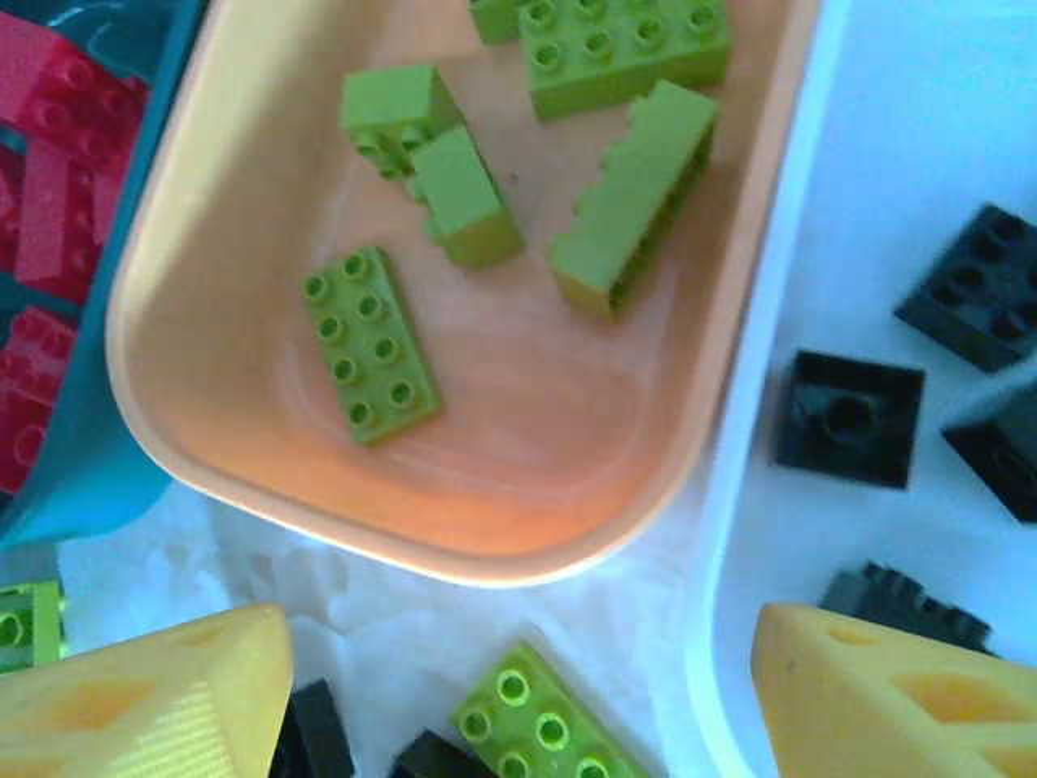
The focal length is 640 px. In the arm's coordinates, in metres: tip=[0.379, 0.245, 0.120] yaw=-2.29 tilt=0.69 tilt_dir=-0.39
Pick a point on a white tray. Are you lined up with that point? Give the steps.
White tray: pixel (883, 146)
Going straight down, the gripper lands at: (611, 577)
Gap right in the image: about 0.088 m
Gap up in the image: about 0.129 m
Image right, in the arm's axes = (cos(yaw), sin(yaw)) = (cos(-2.29), sin(-2.29)) = (-0.659, -0.752)
Image up, in the arm's axes = (-sin(yaw), cos(yaw)) = (0.752, -0.659)
Move = gap right * image right + gap up * image up = 0.088 * (-0.659, -0.752) + 0.129 * (0.752, -0.659) = (0.039, -0.151) m
Goal = tip + move = (0.379, 0.245) + (0.039, -0.151) = (0.418, 0.094) m
Distance to move = sqrt(0.039^2 + (-0.151)^2) = 0.156 m
Lined up (within 0.02 m)? 0.156 >= 0.02, so no
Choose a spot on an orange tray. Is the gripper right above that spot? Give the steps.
Orange tray: pixel (535, 422)
Going straight down, the gripper lands at: (611, 577)
Gap right in the image: about -0.023 m
Gap up in the image: about 0.049 m
Image right, in the arm's axes = (cos(yaw), sin(yaw)) = (cos(-2.29), sin(-2.29)) = (-0.659, -0.752)
Image up, in the arm's axes = (-sin(yaw), cos(yaw)) = (0.752, -0.659)
Move = gap right * image right + gap up * image up = -0.023 * (-0.659, -0.752) + 0.049 * (0.752, -0.659) = (0.052, -0.015) m
Goal = tip + move = (0.379, 0.245) + (0.052, -0.015) = (0.431, 0.230) m
Distance to move = sqrt(0.052^2 + (-0.015)^2) = 0.054 m
Lined up (within 0.02 m)? 0.054 >= 0.02, so no
